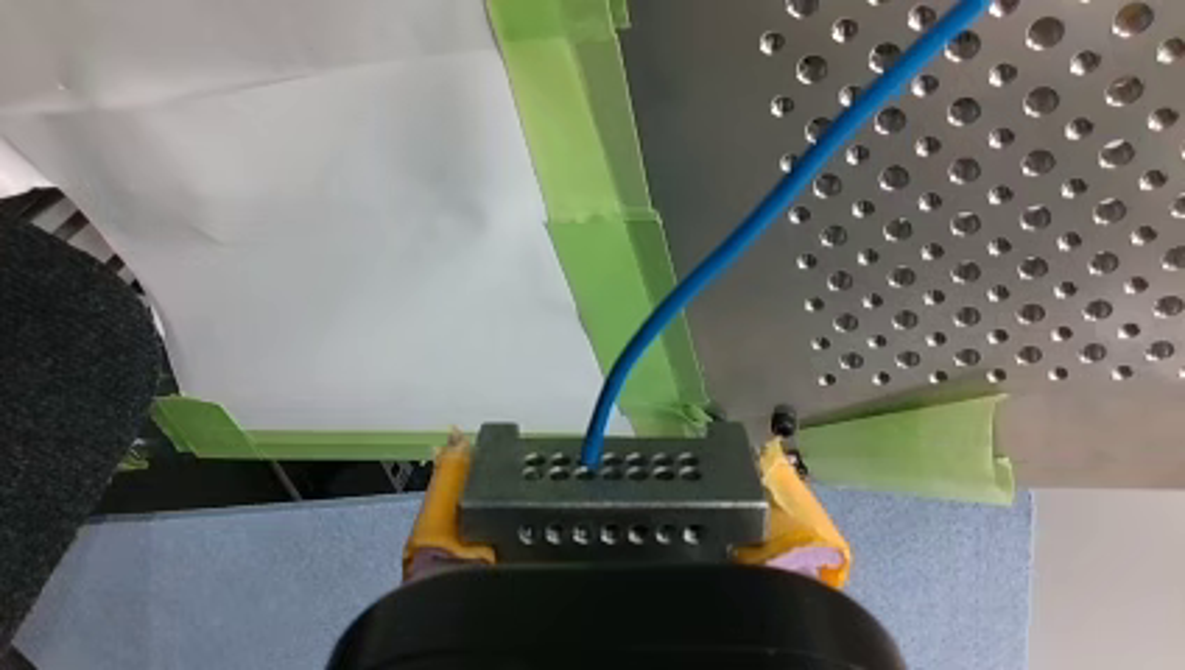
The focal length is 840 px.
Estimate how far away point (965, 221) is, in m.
0.276
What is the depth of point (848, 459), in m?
0.363
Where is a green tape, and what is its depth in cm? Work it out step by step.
Position in the image: (915, 453)
Endpoints: (812, 474), (989, 452)
Apparent size = sqrt((989 - 812)^2 + (474 - 452)^2) = 178 px
Actual size: about 7.3 cm
Depth = focal length * actual size / apparent size = 840 * 7.3 / 178 = 34.4 cm
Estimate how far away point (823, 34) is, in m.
0.240
